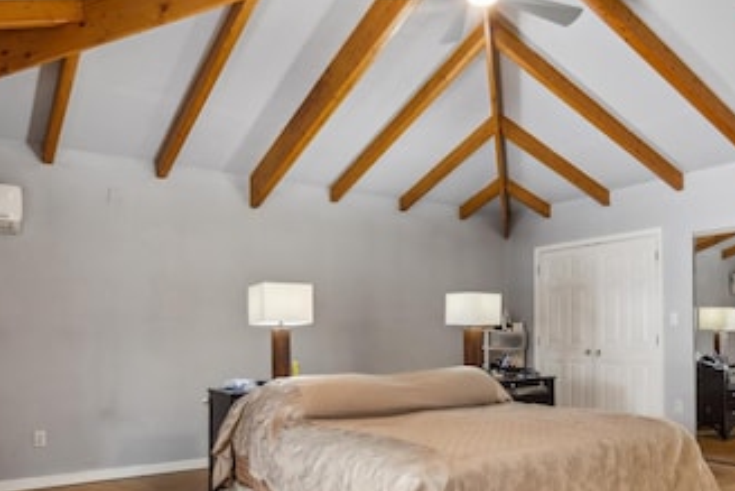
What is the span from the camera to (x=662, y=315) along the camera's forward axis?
229 inches

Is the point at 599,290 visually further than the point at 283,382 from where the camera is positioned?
Yes

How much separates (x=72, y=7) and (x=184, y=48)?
0.78 m

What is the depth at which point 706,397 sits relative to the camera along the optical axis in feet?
17.8

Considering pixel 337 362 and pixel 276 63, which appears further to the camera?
pixel 337 362

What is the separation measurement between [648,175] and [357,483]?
14.8 ft

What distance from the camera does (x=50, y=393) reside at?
5184 mm

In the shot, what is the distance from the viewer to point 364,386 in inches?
145

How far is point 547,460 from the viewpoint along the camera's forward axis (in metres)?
2.71

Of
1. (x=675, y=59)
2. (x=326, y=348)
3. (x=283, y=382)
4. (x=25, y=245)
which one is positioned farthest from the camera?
(x=326, y=348)

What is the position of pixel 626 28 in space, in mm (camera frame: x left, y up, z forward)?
(-1567, 1290, 4103)

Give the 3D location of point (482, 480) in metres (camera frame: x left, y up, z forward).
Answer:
(-0.45, -0.91, 2.50)

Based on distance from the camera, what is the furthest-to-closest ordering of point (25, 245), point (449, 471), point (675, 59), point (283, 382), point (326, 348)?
point (326, 348), point (25, 245), point (675, 59), point (283, 382), point (449, 471)

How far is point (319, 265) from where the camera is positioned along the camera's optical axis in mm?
6432

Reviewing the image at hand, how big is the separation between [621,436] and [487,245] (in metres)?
4.61

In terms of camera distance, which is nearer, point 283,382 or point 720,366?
point 283,382

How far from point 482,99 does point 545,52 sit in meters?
0.81

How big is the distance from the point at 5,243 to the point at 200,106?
1733 millimetres

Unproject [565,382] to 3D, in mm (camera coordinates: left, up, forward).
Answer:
(-2068, -1421, 6752)

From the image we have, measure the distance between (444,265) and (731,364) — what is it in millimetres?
3007

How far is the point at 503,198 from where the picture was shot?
711 cm

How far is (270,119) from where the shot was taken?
214 inches

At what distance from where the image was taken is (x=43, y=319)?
523 cm
